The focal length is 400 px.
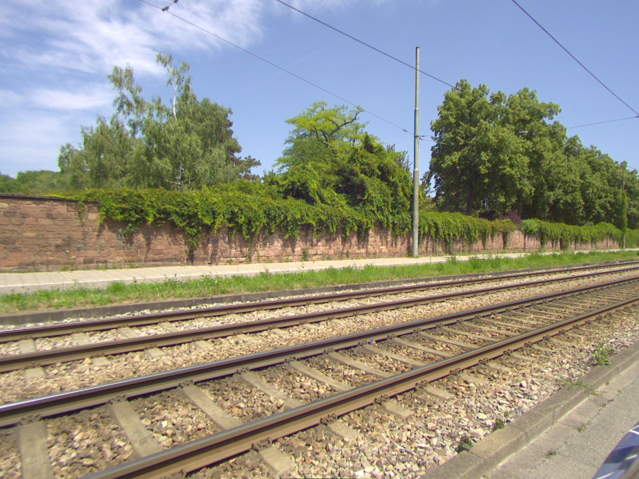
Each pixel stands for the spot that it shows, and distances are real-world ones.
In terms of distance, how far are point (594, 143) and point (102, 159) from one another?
218 ft

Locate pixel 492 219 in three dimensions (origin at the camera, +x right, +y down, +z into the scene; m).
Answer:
(15.73, -1.76, 35.87)

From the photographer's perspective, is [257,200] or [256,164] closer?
[257,200]

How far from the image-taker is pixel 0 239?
35.6 ft

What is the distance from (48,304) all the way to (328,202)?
43.7 ft

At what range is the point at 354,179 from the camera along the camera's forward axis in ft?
64.2

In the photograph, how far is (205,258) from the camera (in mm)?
14393

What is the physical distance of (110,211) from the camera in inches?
486

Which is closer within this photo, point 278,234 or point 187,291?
point 187,291

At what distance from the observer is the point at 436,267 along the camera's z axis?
580 inches

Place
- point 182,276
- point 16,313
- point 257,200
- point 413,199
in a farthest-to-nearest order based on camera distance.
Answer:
point 413,199
point 257,200
point 182,276
point 16,313

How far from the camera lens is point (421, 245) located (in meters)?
23.8

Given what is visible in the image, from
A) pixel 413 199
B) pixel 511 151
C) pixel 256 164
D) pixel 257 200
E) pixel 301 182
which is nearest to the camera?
pixel 257 200

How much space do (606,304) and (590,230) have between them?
45.2 m

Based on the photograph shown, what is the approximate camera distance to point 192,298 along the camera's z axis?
814 cm

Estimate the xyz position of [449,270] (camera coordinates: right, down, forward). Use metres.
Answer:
(4.68, 1.07, 14.24)

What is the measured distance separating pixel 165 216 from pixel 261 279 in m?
5.21

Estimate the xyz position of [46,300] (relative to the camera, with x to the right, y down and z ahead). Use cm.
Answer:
(-483, 104, 709)

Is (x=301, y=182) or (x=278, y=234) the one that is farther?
(x=301, y=182)

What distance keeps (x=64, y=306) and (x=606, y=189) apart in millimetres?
73083

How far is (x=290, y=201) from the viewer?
17.1 meters

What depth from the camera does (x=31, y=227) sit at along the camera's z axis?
36.9 ft

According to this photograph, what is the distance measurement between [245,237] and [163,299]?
7641 mm
